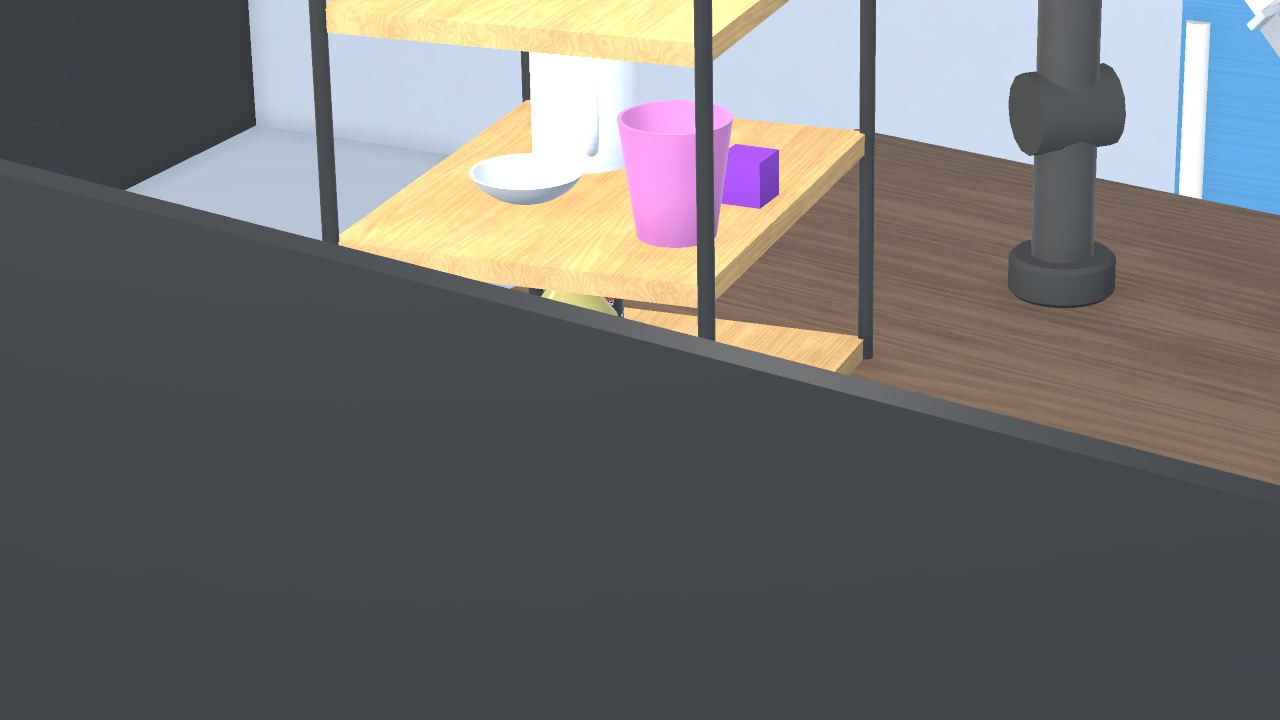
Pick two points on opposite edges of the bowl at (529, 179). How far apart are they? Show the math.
Real span: about 8.2 cm
Endpoints: (471, 179), (579, 179)
Span in the image = 579 - 471 = 108 px
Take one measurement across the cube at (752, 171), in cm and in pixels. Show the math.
Real span: about 4.4 cm
Endpoints: (748, 206), (756, 147)
Span in the image = sqrt((756 - 748)^2 + (206 - 147)^2) = 60 px
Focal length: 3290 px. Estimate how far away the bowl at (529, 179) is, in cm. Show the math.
Depth = focal length * real span / span in the image = 3290 * 8.2 / 108 = 249.8 cm
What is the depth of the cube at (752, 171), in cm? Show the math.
Depth = focal length * real span / span in the image = 3290 * 4.4 / 60 = 241.3 cm
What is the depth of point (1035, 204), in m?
2.783
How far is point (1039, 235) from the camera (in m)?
2.785
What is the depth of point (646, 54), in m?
2.251
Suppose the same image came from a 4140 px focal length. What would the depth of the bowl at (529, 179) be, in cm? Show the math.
Depth = focal length * real span / span in the image = 4140 * 8.2 / 108 = 314.3 cm
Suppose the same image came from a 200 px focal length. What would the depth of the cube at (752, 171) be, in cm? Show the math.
Depth = focal length * real span / span in the image = 200 * 4.4 / 60 = 14.7 cm
